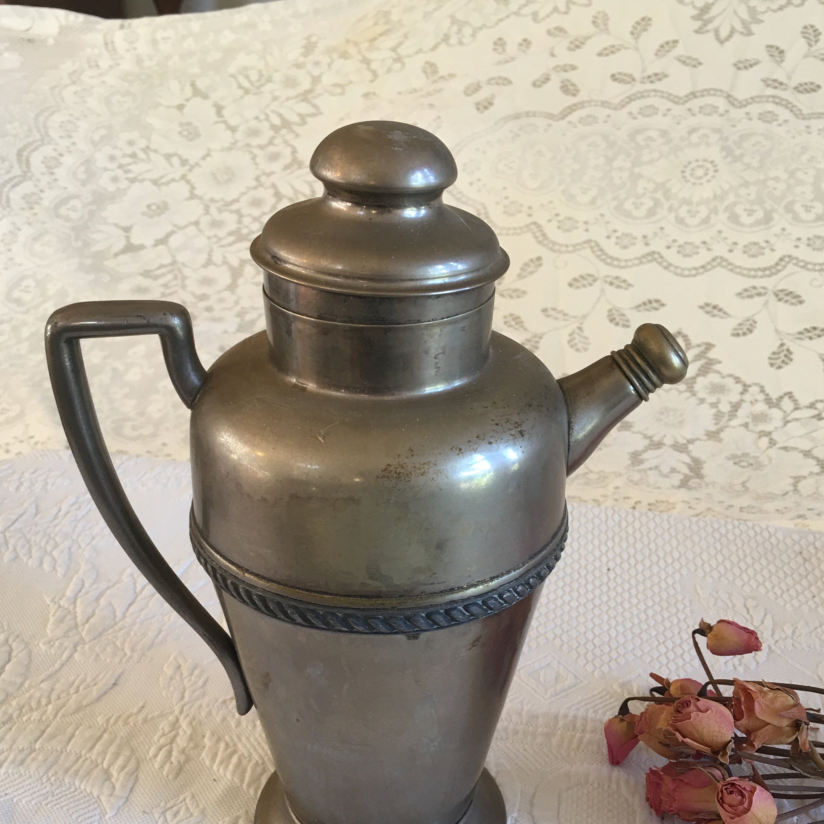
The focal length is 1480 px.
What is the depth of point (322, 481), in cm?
50.0
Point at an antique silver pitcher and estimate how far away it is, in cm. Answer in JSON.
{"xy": [369, 514], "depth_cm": 50.1}
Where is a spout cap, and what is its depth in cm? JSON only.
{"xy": [651, 359], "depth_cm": 53.7}
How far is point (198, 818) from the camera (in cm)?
64.7
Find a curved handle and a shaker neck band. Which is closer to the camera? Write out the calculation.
Curved handle: at (101, 459), depth ~ 54.9 cm
Shaker neck band: at (370, 303), depth ~ 49.8 cm
Depths: 49.8 < 54.9
Closer to the camera: shaker neck band
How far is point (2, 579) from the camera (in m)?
0.783
